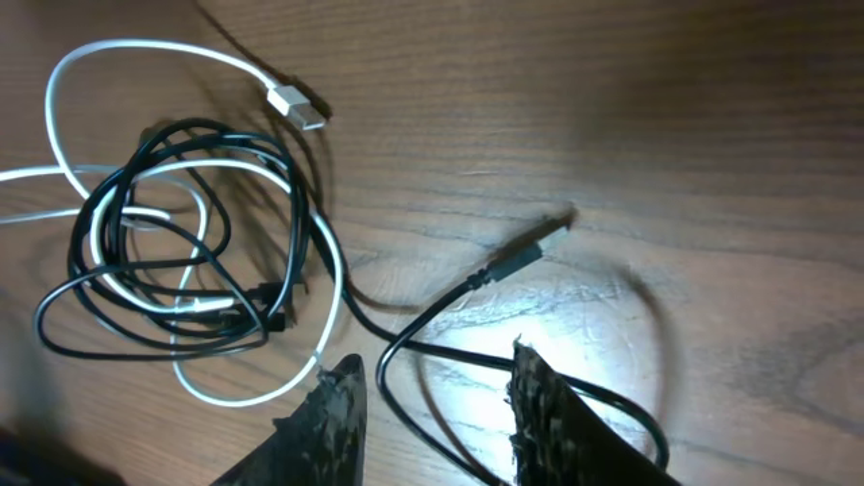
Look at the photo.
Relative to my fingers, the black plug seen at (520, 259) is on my right.
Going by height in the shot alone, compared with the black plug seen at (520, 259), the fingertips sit lower.
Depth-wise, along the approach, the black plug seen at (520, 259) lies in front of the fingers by 3.4 in.
